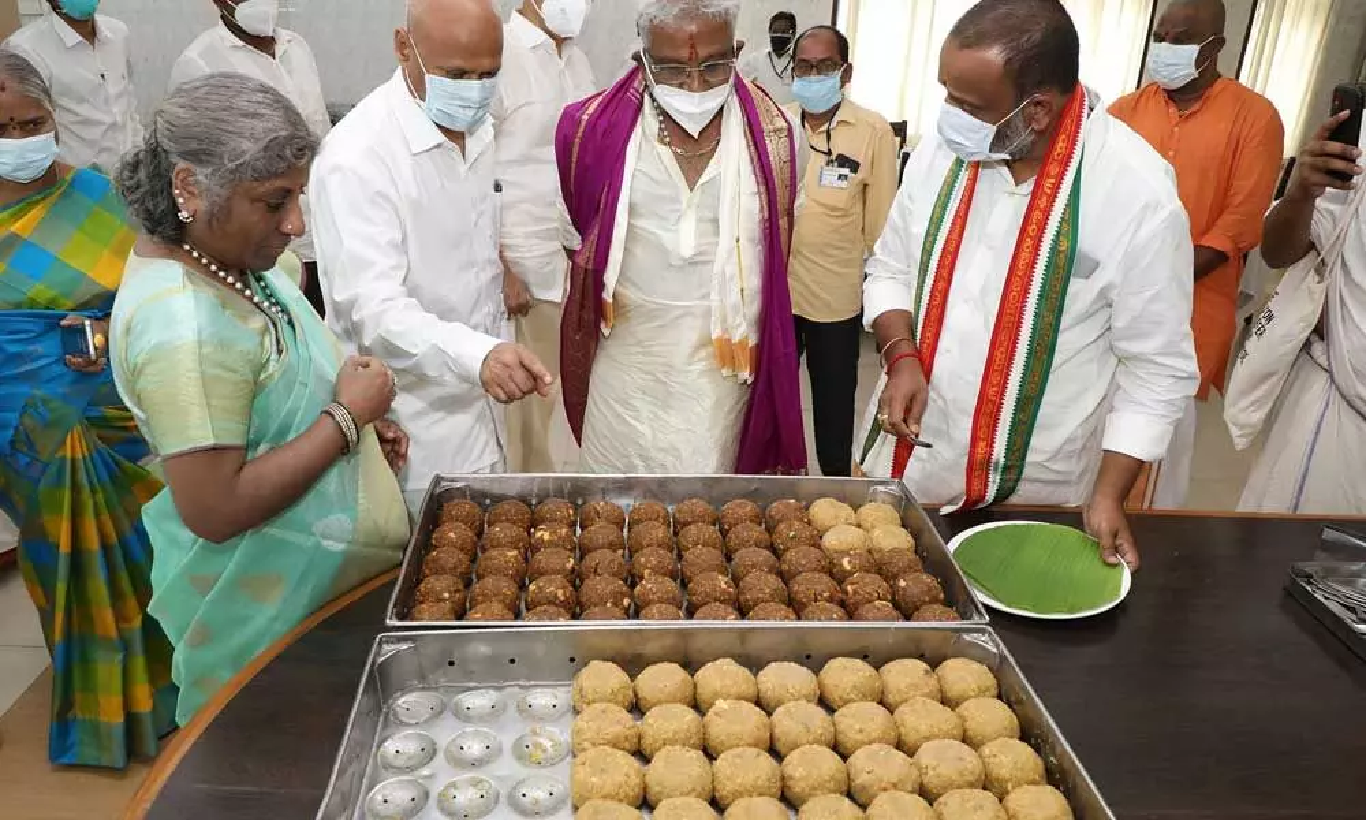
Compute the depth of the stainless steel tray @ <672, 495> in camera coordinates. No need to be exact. 6 feet
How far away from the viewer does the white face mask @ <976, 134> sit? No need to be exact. 5 feet
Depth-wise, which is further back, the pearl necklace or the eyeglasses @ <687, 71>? the eyeglasses
